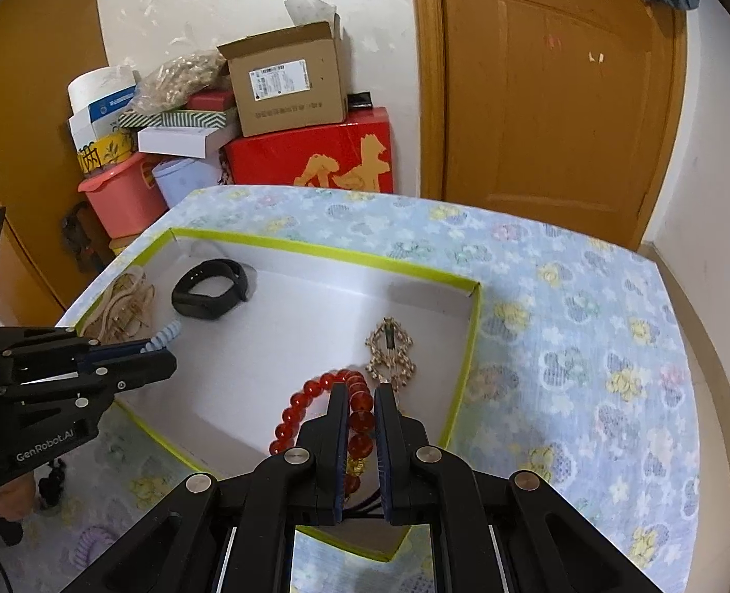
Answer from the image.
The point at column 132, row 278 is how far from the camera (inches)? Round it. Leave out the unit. 8
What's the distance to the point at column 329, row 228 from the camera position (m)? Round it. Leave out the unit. 0.28
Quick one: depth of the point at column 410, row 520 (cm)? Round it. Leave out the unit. 6
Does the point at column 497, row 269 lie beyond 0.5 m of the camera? No
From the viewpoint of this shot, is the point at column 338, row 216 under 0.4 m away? Yes
